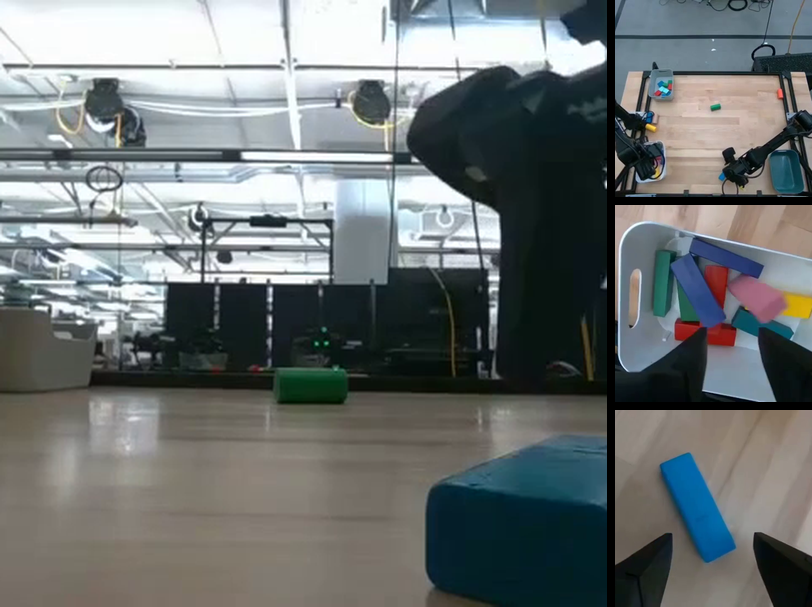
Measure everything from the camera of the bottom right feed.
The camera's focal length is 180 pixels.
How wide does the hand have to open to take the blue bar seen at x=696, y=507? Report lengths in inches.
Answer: around 1.0 inches
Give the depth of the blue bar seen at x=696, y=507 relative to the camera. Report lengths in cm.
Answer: around 12.1 centimetres
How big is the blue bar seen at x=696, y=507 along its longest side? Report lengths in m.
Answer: around 0.074 metres
